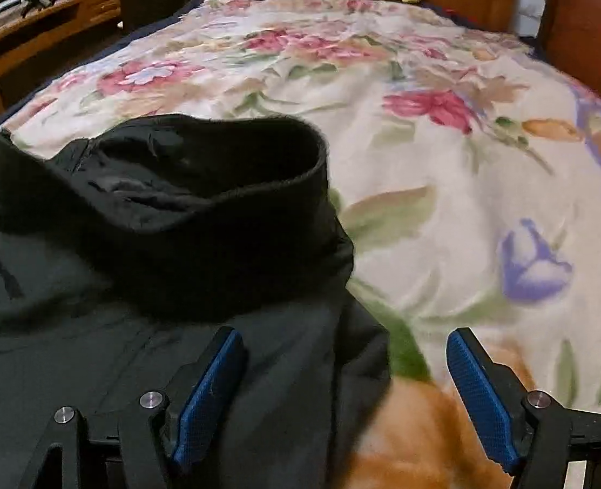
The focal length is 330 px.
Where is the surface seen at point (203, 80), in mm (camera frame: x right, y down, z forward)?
(-171, -272, 506)

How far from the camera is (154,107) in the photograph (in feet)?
1.442

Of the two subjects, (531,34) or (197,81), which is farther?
(531,34)

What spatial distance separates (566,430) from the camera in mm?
49

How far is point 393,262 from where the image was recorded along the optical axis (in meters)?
0.230

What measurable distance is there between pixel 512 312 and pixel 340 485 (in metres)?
0.159

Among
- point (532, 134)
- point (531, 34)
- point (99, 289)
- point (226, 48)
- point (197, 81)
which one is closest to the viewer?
point (99, 289)

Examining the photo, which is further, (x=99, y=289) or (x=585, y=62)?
(x=585, y=62)

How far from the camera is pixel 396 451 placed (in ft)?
0.445

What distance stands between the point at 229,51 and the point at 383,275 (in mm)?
634

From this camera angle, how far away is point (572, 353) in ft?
0.544

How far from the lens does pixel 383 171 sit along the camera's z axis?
0.304 metres

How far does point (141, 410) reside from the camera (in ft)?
0.229

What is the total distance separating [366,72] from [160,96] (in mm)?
342

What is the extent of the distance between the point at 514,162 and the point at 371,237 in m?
0.221

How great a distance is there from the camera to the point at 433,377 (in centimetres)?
16.7

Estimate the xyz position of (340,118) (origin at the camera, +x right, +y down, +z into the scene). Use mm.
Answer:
(46, -151, 382)

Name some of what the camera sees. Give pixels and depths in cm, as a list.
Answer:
- bedspread [510,180]: 29.5 cm
